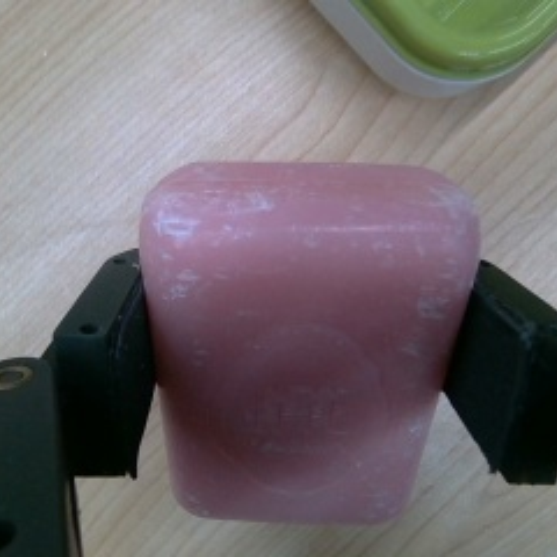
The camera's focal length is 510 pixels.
From this photo, how wide is the pink soap bar seen at 309,261? In centimetres, please. A rough figure will do. Return JSON.
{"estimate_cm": 5}

